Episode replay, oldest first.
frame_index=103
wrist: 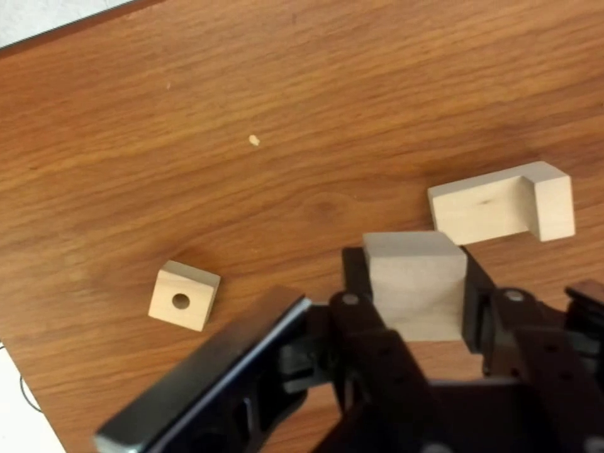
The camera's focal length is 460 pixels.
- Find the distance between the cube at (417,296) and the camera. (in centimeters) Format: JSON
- {"value_cm": 14.7}
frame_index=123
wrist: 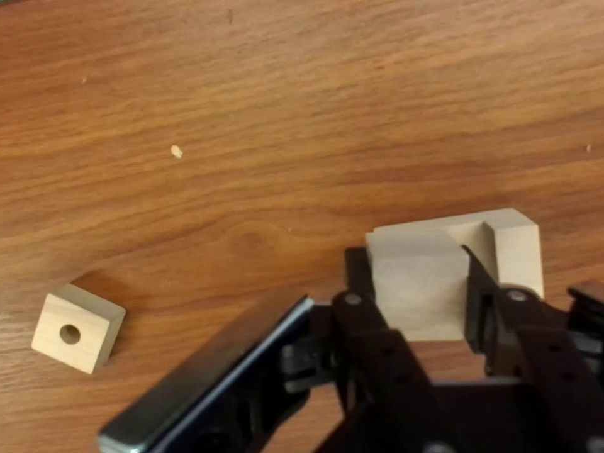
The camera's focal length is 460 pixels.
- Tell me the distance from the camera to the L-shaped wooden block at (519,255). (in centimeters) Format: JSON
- {"value_cm": 15.5}
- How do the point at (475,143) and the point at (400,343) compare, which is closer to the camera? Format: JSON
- {"value": "point at (400,343)"}
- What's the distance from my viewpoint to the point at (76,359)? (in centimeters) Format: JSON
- {"value_cm": 21.4}
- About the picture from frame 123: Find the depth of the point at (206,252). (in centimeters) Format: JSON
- {"value_cm": 20.9}
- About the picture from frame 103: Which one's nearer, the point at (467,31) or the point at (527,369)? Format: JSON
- {"value": "point at (527,369)"}
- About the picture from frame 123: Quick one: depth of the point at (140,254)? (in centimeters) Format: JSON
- {"value_cm": 21.4}
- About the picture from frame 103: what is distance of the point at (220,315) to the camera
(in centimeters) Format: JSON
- {"value_cm": 26.7}
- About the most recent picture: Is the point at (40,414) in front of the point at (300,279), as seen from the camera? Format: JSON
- {"value": false}
